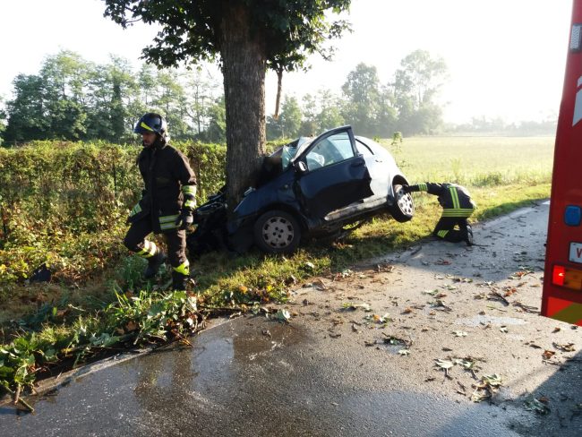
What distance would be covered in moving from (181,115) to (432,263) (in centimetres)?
5111

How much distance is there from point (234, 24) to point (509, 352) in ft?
19.3

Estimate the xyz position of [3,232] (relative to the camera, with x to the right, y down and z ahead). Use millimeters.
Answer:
(-4582, 221, 7180)

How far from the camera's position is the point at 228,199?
742 centimetres

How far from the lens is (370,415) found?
3.01m

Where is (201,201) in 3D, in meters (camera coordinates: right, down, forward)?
(-1.90, -0.37, 9.50)

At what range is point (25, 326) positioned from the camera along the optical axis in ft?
15.2

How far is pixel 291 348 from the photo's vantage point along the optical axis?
4.07m

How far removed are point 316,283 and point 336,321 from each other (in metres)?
1.22

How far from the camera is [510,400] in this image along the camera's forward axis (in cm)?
310

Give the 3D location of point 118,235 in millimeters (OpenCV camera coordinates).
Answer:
(-2938, 282, 7688)

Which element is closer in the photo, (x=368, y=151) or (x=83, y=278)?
(x=83, y=278)

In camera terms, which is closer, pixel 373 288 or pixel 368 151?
pixel 373 288

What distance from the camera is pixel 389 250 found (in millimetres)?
7297

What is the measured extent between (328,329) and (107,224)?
549cm

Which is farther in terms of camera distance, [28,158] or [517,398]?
[28,158]

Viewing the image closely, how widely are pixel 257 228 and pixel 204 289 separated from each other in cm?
144

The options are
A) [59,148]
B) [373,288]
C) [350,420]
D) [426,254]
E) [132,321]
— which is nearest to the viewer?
[350,420]

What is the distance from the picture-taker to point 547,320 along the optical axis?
446 centimetres

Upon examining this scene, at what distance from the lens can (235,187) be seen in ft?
24.0

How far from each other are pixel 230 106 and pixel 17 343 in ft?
15.5

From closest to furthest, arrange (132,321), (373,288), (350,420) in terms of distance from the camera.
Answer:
(350,420)
(132,321)
(373,288)

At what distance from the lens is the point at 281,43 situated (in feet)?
24.8
